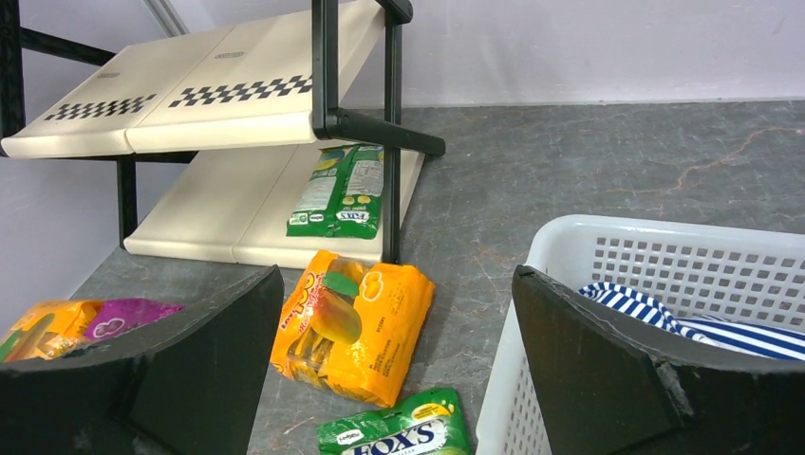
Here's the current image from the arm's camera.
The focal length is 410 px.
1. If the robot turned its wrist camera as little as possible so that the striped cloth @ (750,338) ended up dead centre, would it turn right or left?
right
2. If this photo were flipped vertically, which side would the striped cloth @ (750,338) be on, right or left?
right
